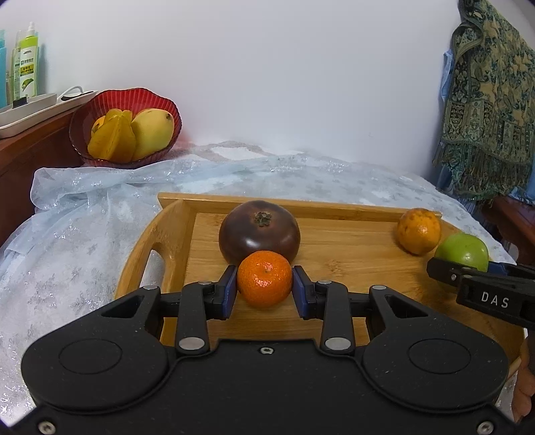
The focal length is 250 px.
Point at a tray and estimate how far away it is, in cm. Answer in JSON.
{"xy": [348, 242], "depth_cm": 25.1}
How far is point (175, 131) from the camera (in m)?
0.404
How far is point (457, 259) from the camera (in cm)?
16.8
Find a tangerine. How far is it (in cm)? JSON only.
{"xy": [264, 274], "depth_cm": 13.4}
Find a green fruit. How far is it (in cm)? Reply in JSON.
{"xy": [463, 248], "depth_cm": 16.9}
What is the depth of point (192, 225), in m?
0.239
